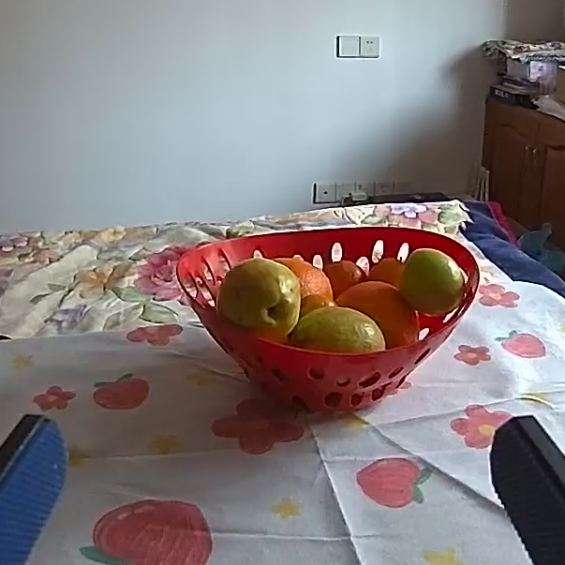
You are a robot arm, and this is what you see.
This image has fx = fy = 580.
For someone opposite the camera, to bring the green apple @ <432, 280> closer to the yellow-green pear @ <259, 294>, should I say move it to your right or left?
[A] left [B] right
B
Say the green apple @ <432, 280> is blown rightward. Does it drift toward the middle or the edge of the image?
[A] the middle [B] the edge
B
